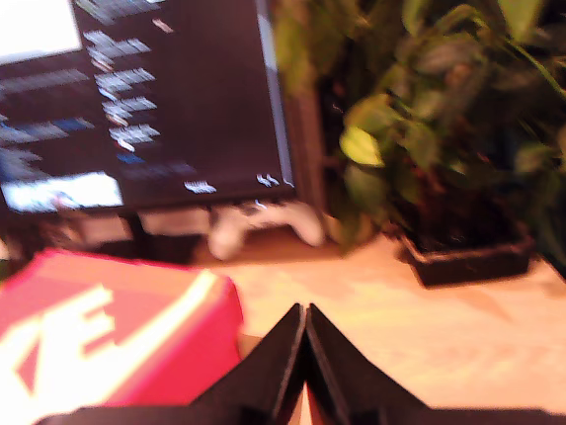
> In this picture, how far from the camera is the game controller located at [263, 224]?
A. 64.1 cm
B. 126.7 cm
A.
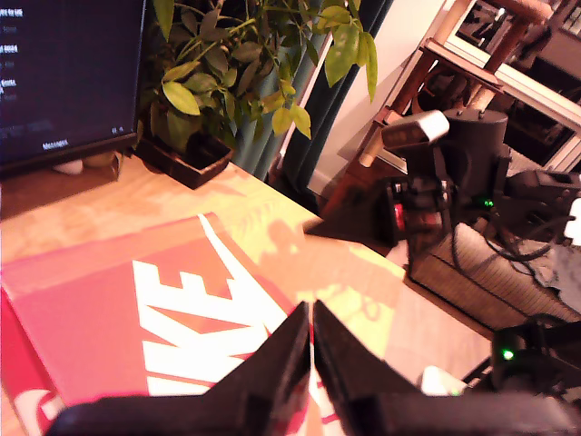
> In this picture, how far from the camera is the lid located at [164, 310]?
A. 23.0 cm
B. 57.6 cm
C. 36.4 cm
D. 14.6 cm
C.
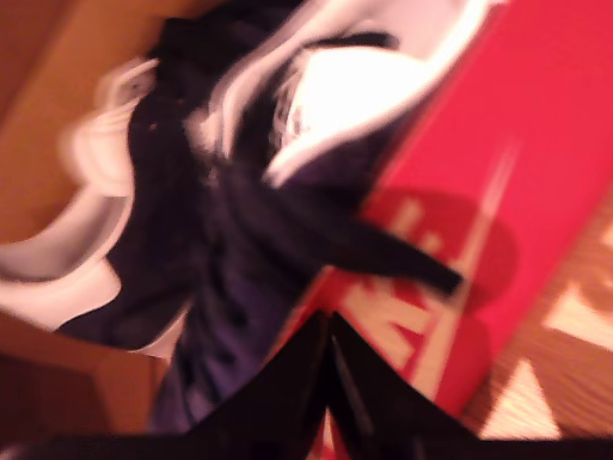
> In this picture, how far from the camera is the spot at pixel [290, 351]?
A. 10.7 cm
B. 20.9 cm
A.
